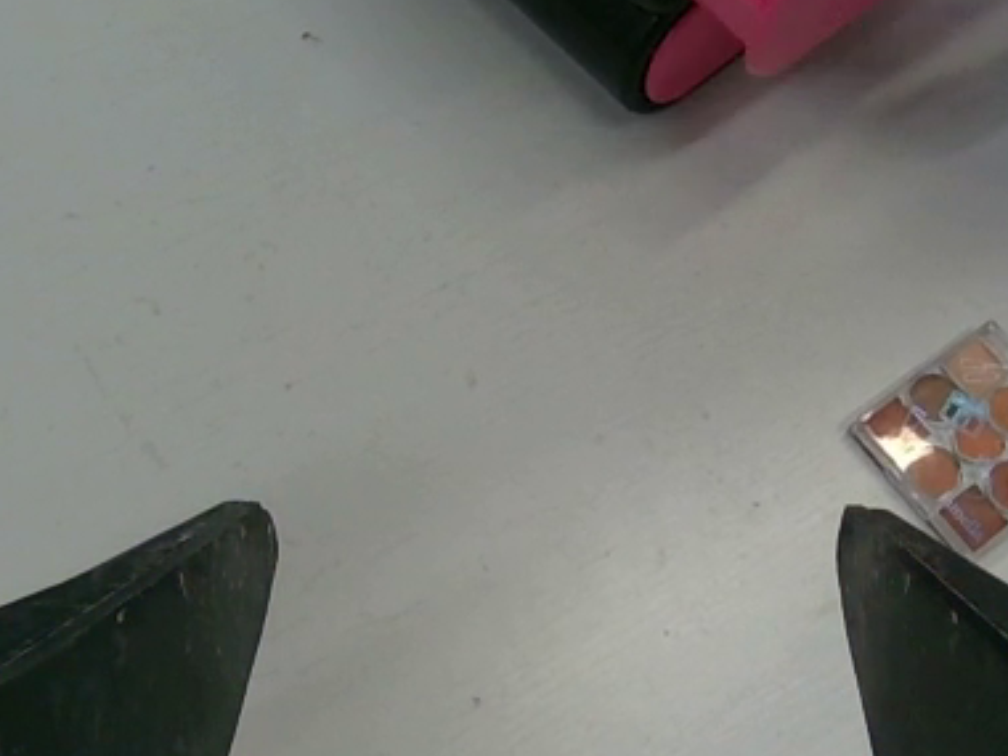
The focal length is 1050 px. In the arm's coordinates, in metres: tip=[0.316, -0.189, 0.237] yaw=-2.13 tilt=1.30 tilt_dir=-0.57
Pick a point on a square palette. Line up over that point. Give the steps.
Square palette: at (974, 436)
Spot straight below the gripper: (561, 727)
Offset right in the image ≈ 0.151 m
Offset up in the image ≈ 0.103 m
Image right, in the arm's axes = (cos(yaw), sin(yaw)) = (cos(-2.13), sin(-2.13)) = (-0.531, -0.848)
Image up, in the arm's axes = (-sin(yaw), cos(yaw)) = (0.848, -0.531)
Move = offset right * image right + offset up * image up = 0.151 * (-0.531, -0.848) + 0.103 * (0.848, -0.531) = (0.007, -0.183) m
Target = tip + move = (0.316, -0.189) + (0.007, -0.183) = (0.323, -0.372) m
Length of the move = sqrt(0.007^2 + (-0.183)^2) = 0.183 m
Lined up before moving (within 0.02 m)? 0.183 >= 0.02, so no
